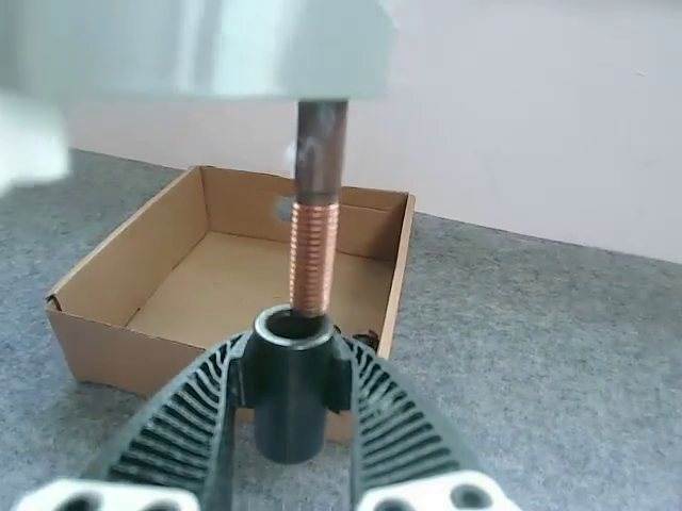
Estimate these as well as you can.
From the look of it, the sleeve @ <289, 409> is 110 mm from the camera.
The distance between the camera and pixel <209, 471> comes out to 80 mm.
Pixel <396, 134> lies at roughly 439 mm from the camera.
